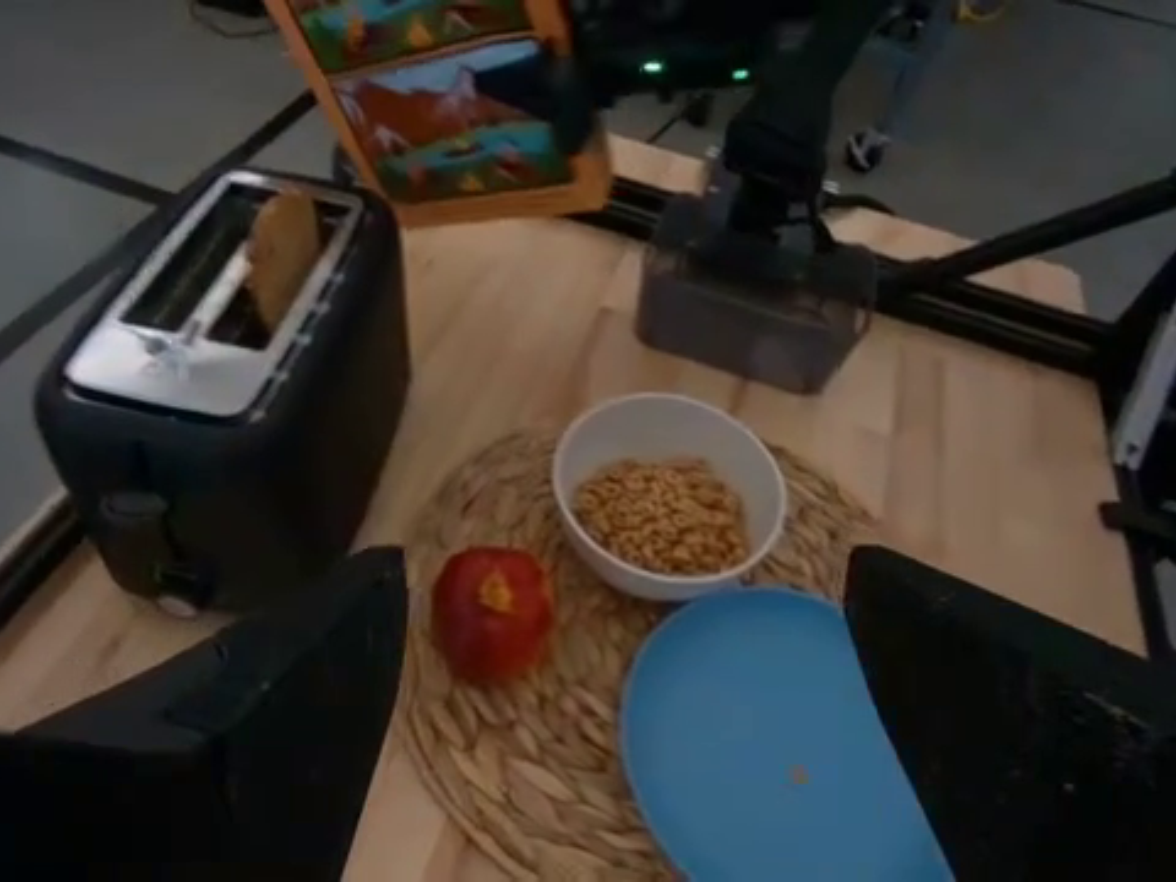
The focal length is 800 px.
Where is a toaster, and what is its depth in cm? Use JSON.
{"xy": [216, 415], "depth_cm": 37.8}
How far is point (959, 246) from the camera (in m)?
0.888
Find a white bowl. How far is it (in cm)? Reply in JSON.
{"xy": [638, 427], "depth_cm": 57.6}
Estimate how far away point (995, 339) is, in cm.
78.4
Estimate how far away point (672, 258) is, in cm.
73.7
